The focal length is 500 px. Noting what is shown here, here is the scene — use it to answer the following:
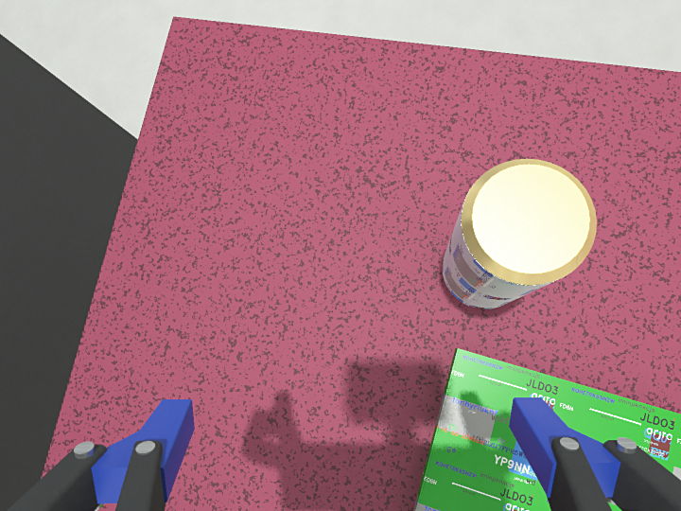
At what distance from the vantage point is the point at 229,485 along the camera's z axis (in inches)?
12.88

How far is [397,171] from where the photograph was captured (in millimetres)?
351

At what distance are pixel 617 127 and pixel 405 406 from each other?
0.23 m

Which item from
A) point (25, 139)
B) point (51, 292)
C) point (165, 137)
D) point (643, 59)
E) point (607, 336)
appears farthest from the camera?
point (643, 59)

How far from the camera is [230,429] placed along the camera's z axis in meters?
0.33

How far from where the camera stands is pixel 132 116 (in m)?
1.34

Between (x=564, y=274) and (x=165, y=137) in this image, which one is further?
(x=165, y=137)

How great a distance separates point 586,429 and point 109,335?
0.32 metres

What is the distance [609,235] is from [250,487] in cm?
28.5

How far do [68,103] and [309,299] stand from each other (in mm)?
485

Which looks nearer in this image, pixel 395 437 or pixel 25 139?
pixel 395 437

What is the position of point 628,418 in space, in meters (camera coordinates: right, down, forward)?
(0.166, 0.094, 0.288)

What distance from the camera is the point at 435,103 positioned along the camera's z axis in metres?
0.36

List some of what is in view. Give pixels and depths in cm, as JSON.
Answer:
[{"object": "can", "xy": [517, 233], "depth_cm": 19.9}]

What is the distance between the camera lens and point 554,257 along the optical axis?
19.6 cm

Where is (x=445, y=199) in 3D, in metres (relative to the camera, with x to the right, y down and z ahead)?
(0.072, -0.039, 0.342)

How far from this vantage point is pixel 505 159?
0.34 meters

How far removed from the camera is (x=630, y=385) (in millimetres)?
306
